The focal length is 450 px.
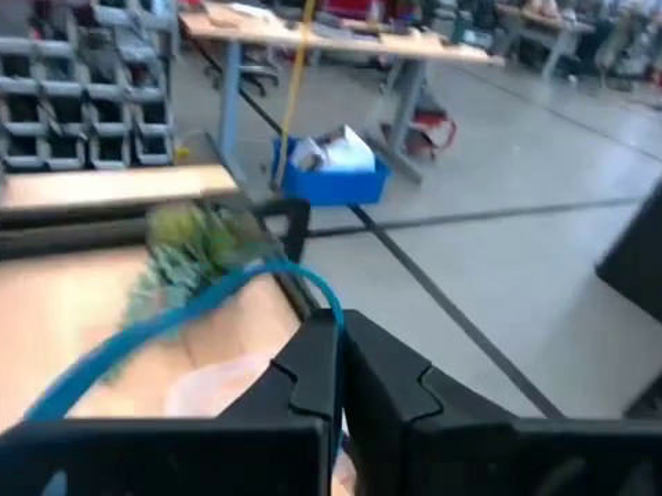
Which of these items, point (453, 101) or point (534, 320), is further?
point (453, 101)

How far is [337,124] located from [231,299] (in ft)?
9.468

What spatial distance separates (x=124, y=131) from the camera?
6.302ft

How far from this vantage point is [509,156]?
11.508 ft

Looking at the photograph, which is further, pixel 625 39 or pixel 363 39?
pixel 625 39

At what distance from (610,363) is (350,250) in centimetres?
110.3

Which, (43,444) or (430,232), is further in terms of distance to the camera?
(430,232)

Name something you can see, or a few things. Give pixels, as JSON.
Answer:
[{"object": "blue rubber band", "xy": [326, 288]}]

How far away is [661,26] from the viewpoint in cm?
567.9

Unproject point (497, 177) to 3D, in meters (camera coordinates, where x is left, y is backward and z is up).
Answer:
(-1.113, -3.130, 0.481)

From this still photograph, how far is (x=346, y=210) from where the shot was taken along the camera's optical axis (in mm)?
2371

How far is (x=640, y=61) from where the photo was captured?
19.133ft

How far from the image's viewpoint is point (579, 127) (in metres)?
4.550

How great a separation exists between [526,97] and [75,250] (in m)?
5.601

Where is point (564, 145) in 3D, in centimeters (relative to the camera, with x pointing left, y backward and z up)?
(-197.1, -397.1, 87.3)

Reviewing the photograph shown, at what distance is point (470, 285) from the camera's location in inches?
80.05

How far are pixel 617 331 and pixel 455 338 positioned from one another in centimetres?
76.3

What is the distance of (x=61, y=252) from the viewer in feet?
1.492
